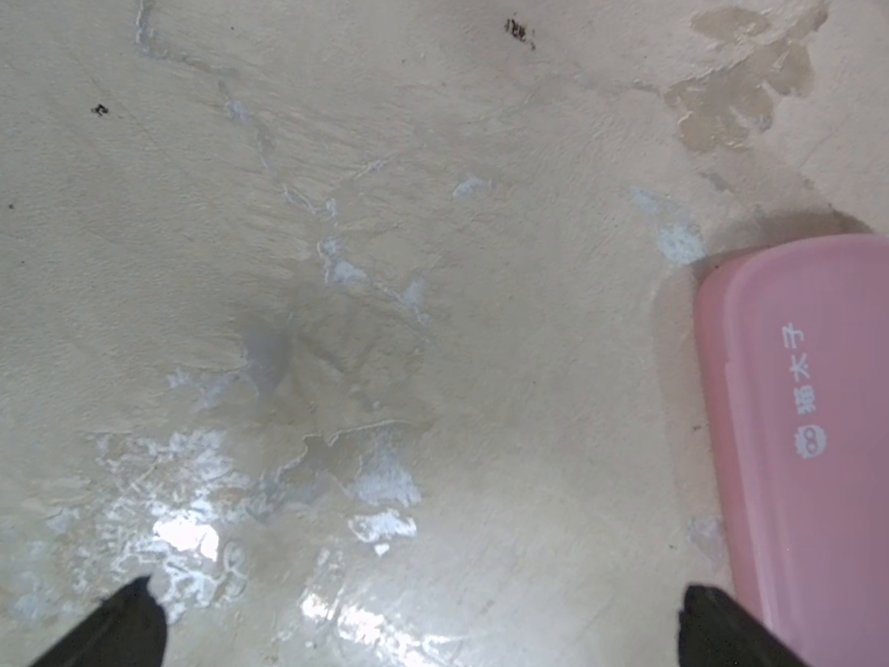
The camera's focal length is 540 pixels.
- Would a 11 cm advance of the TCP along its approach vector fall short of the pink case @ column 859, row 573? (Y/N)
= N
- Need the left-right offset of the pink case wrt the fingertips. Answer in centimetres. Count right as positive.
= +13.3
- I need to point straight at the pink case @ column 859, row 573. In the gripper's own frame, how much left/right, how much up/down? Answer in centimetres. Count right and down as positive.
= +13.3, +5.7
